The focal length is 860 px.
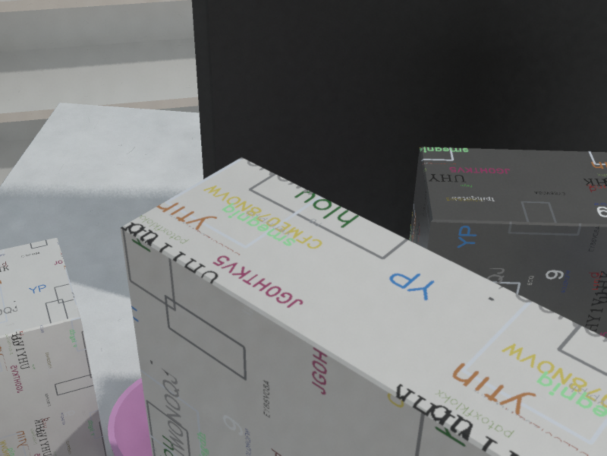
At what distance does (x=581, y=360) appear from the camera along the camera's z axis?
0.22 m

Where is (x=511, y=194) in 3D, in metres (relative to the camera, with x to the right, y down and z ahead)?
(0.090, -0.014, 0.372)

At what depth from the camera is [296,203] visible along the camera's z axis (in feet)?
0.90

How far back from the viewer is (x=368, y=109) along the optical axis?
1.698 ft

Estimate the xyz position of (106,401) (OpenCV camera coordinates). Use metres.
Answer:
(-0.128, 0.113, 0.561)

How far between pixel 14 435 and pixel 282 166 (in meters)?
0.22

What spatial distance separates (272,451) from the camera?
0.873 ft

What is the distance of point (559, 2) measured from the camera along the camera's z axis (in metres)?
0.47

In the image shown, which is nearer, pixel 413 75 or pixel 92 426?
pixel 92 426

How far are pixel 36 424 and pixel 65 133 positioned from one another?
442 millimetres

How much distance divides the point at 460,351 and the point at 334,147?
322mm

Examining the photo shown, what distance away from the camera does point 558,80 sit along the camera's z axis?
0.50m

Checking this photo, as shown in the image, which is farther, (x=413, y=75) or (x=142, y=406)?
(x=413, y=75)

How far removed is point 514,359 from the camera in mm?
221

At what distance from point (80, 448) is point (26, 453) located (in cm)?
2.8

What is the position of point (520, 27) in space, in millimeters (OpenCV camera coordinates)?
(122, -112, 485)

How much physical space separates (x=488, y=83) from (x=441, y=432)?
33.7 cm

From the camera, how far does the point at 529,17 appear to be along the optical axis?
0.48 m

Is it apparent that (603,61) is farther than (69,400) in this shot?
Yes

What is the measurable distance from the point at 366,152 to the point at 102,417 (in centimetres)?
23.8

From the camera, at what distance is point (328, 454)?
24.5 centimetres

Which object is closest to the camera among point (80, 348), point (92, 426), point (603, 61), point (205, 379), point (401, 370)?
point (401, 370)

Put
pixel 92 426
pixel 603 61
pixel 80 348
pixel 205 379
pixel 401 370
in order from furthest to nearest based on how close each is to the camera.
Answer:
pixel 603 61 > pixel 92 426 > pixel 80 348 > pixel 205 379 > pixel 401 370
